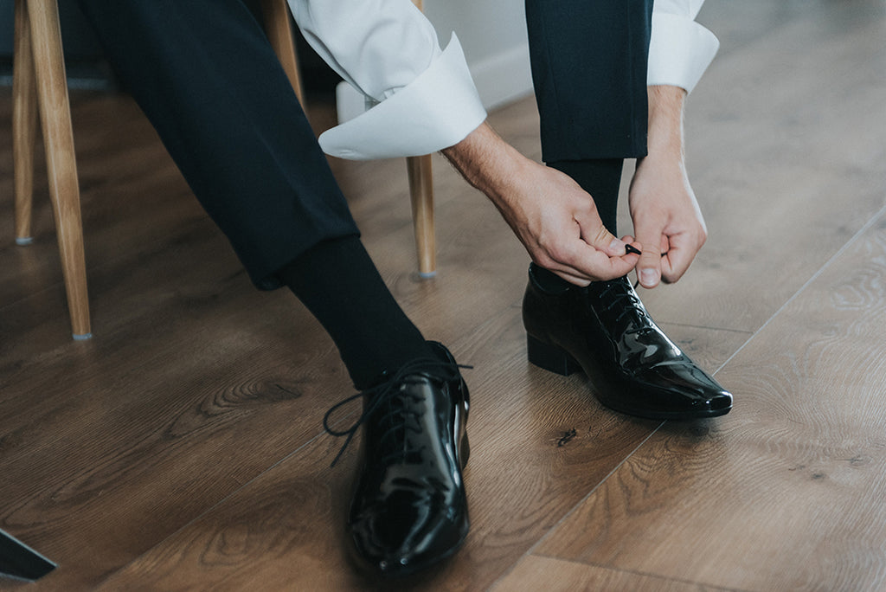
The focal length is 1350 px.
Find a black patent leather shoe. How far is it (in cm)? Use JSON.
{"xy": [412, 468], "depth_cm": 118.1}
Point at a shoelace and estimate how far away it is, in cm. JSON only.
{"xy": [388, 395], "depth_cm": 123.4}
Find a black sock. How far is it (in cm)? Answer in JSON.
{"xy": [355, 309], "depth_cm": 123.7}
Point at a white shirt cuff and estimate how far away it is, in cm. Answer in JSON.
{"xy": [414, 115], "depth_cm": 130.8}
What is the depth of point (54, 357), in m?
1.573
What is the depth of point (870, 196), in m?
1.914
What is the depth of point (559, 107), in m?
1.355
